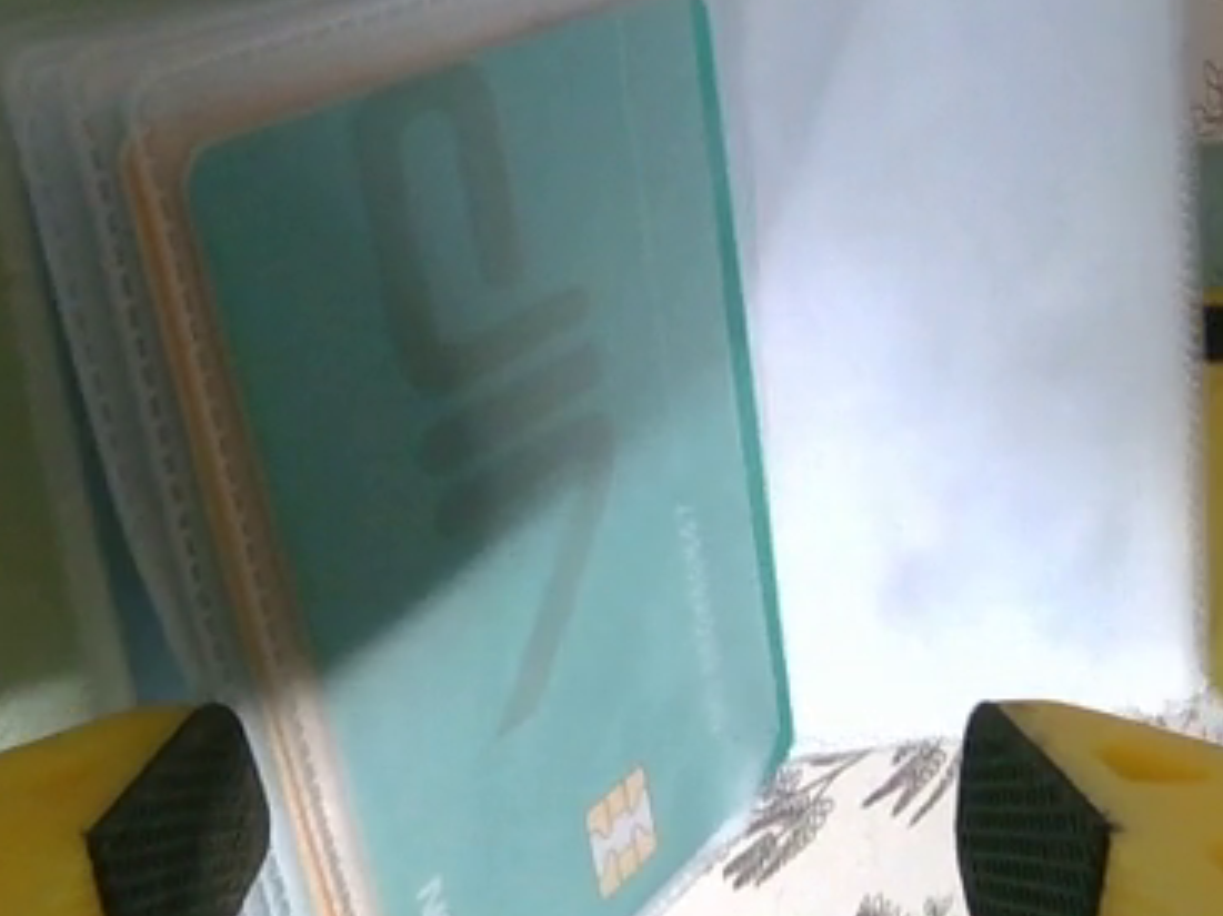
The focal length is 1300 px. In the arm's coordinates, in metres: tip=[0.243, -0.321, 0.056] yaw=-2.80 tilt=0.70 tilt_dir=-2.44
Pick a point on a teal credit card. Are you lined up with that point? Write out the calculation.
Teal credit card: at (501, 484)
Spot straight below the gripper: (464, 667)
Gap right in the image ~ 0.005 m
Gap up in the image ~ 0.015 m
Image right, in the arm's axes = (cos(yaw), sin(yaw)) = (cos(-2.80), sin(-2.80)) = (-0.942, -0.335)
Image up, in the arm's axes = (-sin(yaw), cos(yaw)) = (0.335, -0.942)
Move = gap right * image right + gap up * image up = 0.005 * (-0.942, -0.335) + 0.015 * (0.335, -0.942) = (0.000, -0.016) m
Target = tip + move = (0.243, -0.321) + (0.000, -0.016) = (0.243, -0.337) m
Length of the move = sqrt(0.000**2 + (-0.016)**2) = 0.016 m
Lined up (within 0.02 m)? 0.016 < 0.02, so yes
